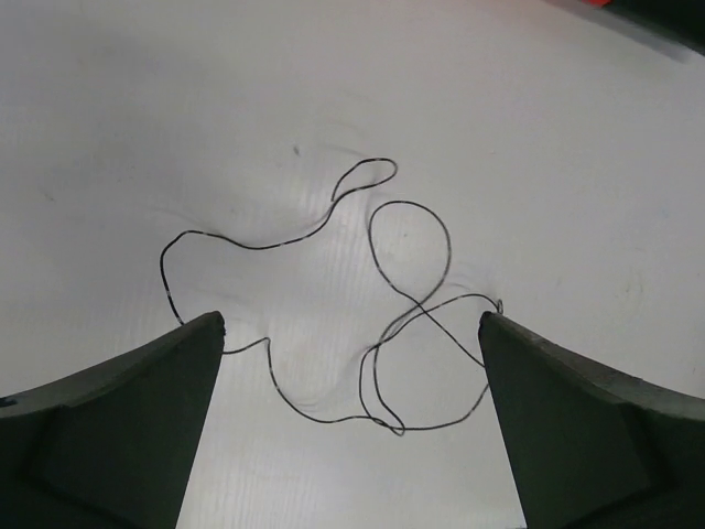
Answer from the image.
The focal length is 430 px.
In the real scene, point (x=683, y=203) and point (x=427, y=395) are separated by 10.7 inches, point to point.
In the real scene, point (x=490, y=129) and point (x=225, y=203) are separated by 7.0 inches, point to point.
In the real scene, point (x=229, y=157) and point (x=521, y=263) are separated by 8.5 inches, point to point.
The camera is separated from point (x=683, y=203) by 14.2 inches.
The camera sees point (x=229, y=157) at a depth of 9.4 inches.
